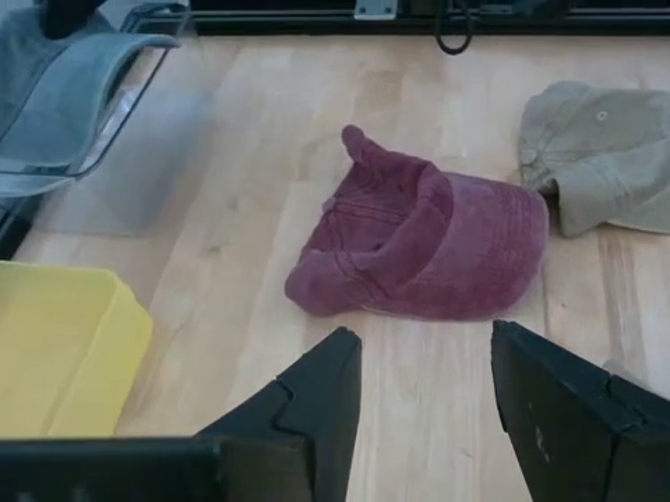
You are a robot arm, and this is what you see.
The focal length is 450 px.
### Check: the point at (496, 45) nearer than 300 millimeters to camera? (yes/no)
No

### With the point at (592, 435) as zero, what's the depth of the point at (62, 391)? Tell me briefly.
Roughly 317 millimeters farther from the camera.

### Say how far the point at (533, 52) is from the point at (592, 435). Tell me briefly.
~538 millimeters

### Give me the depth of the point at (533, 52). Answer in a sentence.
Its depth is about 495 millimeters.

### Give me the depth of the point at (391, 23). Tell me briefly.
About 539 millimeters.

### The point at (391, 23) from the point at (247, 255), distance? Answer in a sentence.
They're about 338 millimeters apart.

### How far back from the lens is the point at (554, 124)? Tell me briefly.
Estimated at 404 millimeters.

